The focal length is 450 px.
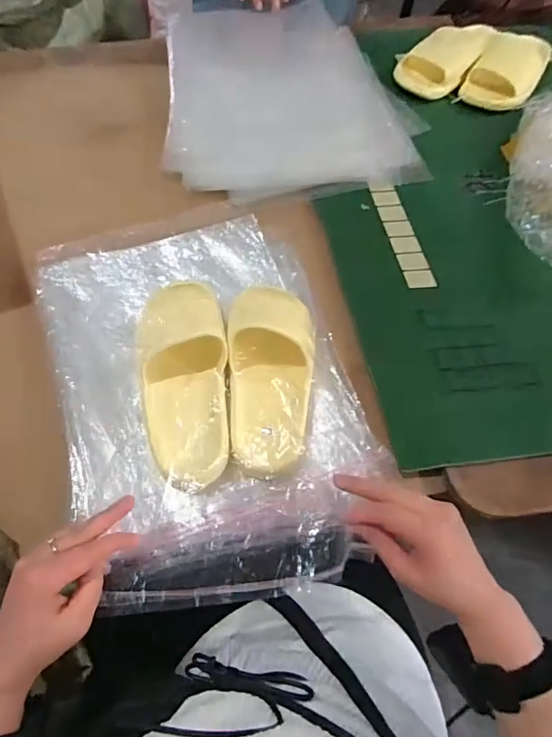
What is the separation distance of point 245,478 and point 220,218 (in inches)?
15.23

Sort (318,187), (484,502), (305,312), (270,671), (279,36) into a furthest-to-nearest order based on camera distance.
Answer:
(279,36) > (318,187) > (305,312) > (484,502) > (270,671)

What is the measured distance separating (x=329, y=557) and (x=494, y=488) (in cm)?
19.7

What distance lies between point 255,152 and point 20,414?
21.84 inches

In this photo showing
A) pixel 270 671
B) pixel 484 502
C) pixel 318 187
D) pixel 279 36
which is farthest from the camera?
pixel 279 36

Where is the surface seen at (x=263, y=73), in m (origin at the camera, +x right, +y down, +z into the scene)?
(-0.028, -0.504, 0.816)

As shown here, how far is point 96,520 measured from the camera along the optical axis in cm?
36.3

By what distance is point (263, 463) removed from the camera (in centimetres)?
47.5

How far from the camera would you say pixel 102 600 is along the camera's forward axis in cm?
36.1

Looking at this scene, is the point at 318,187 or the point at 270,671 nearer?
the point at 270,671

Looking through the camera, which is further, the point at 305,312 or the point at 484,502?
the point at 305,312

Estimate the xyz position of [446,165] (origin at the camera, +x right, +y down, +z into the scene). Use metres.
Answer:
(0.274, -0.329, 0.804)

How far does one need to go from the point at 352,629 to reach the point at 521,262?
523 millimetres

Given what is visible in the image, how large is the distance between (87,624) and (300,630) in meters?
0.25

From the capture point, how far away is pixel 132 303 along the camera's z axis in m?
0.57

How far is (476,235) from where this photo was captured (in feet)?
2.31

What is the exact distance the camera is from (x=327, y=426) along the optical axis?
514 millimetres

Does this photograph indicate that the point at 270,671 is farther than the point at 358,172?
No

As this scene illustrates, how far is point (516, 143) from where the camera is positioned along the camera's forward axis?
0.83 metres

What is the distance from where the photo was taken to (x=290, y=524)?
1.471ft

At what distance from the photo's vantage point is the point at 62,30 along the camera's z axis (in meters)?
0.99

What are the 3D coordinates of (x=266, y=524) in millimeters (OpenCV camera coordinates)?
(-11, 160, 452)

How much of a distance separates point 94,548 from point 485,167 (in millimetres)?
812
